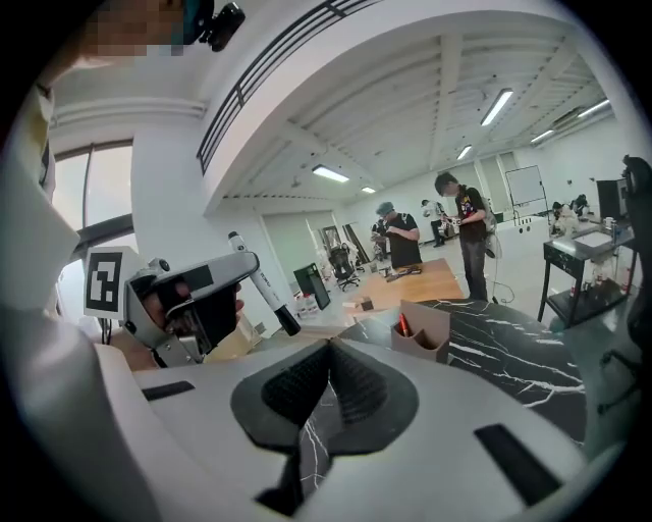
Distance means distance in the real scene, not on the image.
straight-line distance point (295, 207) to point (283, 230) ... 88 centimetres
point (291, 285) camera distance ... 384 centimetres
point (271, 264) depth (from camera) ... 347 centimetres
point-to-point distance point (444, 193)–point (209, 158) ... 375 centimetres
point (271, 264) ↔ point (307, 335) distance ... 182 centimetres
point (307, 335) distance from viewpoint ... 255 centimetres
camera range gap point (295, 207) over point (444, 193) ... 275 centimetres
depth to point (209, 158) ... 204 centimetres
